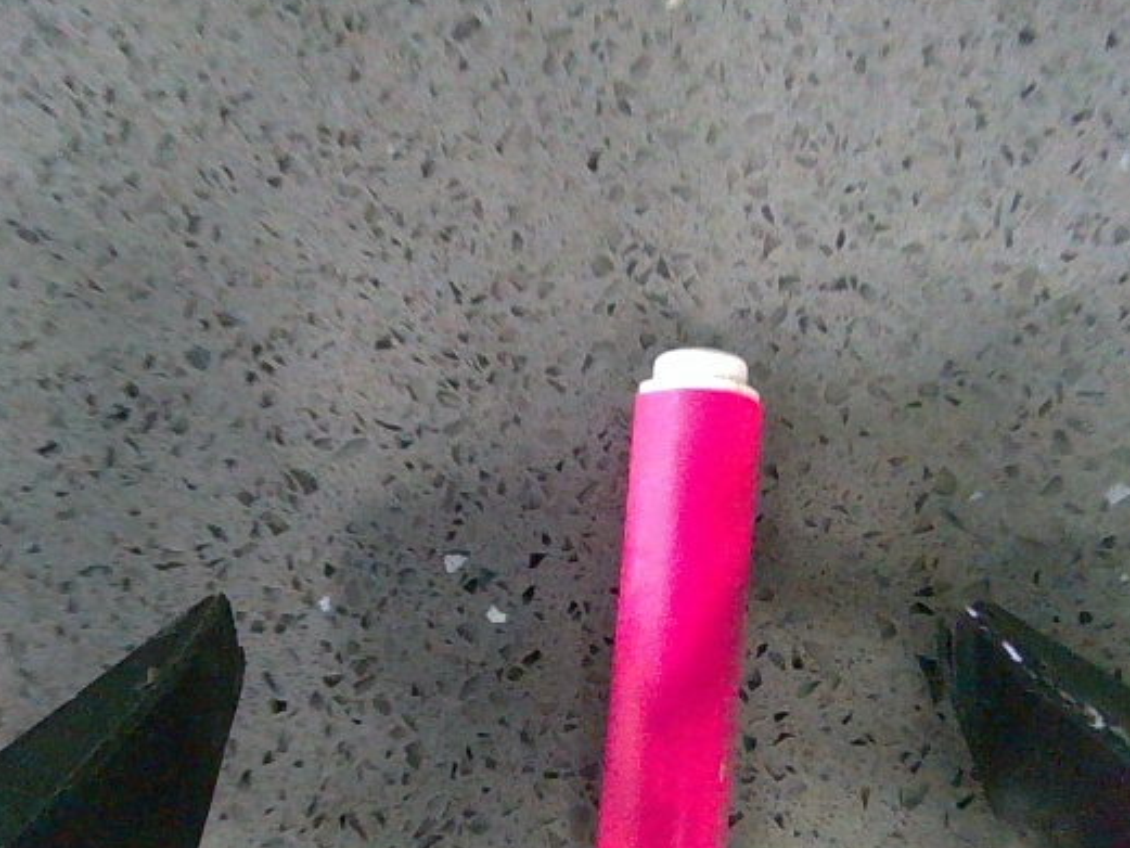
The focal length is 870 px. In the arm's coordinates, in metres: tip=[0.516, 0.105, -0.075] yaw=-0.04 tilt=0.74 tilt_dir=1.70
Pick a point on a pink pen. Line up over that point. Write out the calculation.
Pink pen: at (673, 649)
Spot straight below the gripper: (579, 623)
Error right in the image ≈ 0.011 m
Error up in the image ≈ -0.003 m
Image right, in the arm's axes = (cos(yaw), sin(yaw)) = (cos(-0.04), sin(-0.04)) = (0.999, -0.040)
Image up, in the arm's axes = (-sin(yaw), cos(yaw)) = (0.040, 0.999)
Move = error right · image right + error up · image up = 0.011 · (0.999, -0.040) + (-0.003) · (0.040, 0.999) = (0.011, -0.003) m
New position = tip + move = (0.516, 0.105) + (0.011, -0.003) = (0.527, 0.102) m
Distance to move = √(0.011² + (-0.003)²) = 0.011 m
Lined up already (within 0.02 m)? 0.011 < 0.02, so yes
